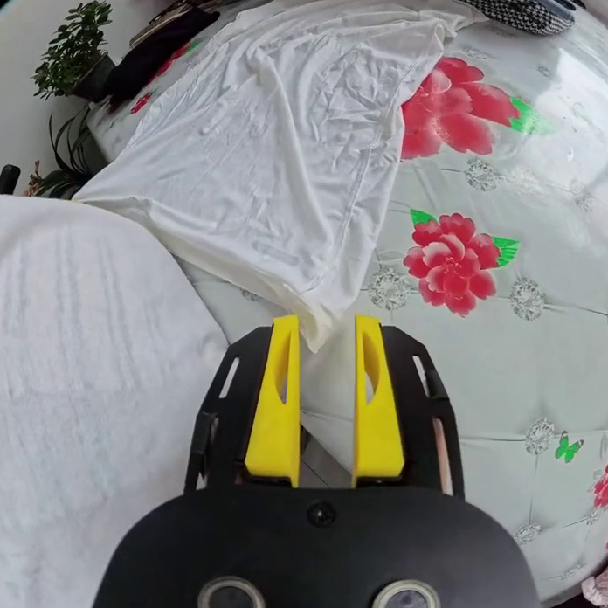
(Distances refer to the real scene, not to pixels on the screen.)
(1) Can you estimate how far the point at (348, 252) is from the point at (381, 132)?
Solution: About 131 mm, straight-line.
(2) Which one's further back, the point at (128, 135) or the point at (348, 257)?
Solution: My answer is the point at (128, 135).
(3) Depth estimate for the point at (491, 167), please.
Solution: About 162 mm.
(4) How far is the point at (348, 252) from where the picture was taken?
Solution: 198 mm, roughly.
(5) what is distance of the point at (303, 166) to the camera
Solution: It's 222 mm away.
